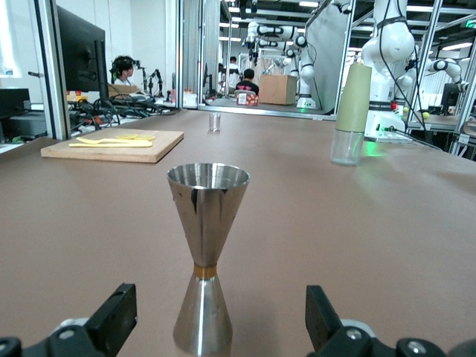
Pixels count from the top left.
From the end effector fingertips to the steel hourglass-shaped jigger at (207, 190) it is 6.1 centimetres.
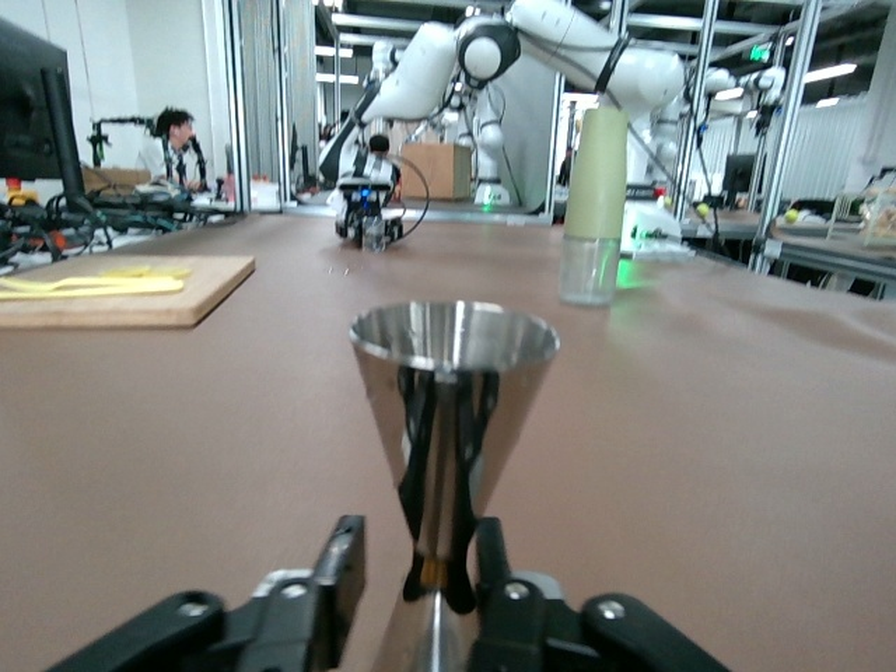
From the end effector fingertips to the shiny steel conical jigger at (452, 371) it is 8.5 centimetres.
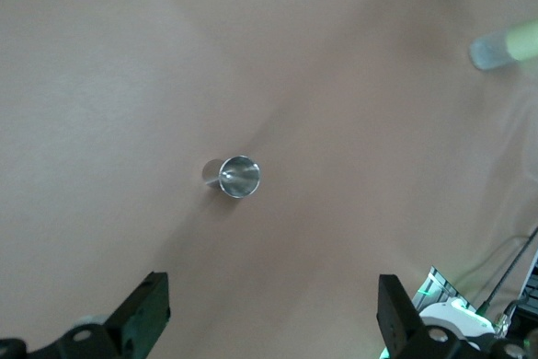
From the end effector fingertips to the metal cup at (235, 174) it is 31.4 centimetres.
